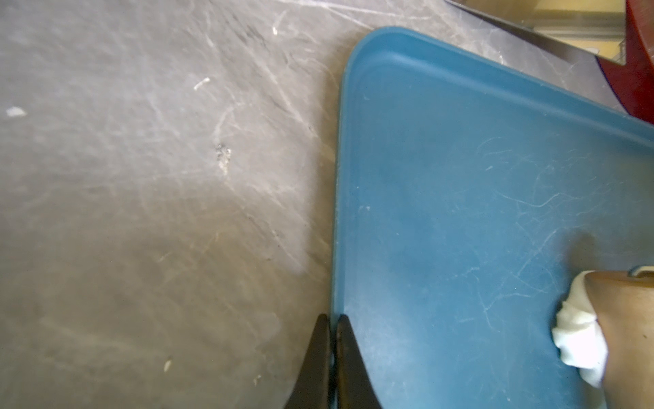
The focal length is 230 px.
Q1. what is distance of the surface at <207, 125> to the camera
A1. 9.0 centimetres

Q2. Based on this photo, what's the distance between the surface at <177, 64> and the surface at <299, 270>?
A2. 9.1 centimetres

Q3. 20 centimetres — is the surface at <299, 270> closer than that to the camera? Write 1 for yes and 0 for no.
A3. 1

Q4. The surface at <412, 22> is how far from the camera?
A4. 13.0 centimetres

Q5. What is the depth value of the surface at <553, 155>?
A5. 15.6 centimetres

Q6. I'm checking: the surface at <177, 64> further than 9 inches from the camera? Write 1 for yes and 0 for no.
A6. 0

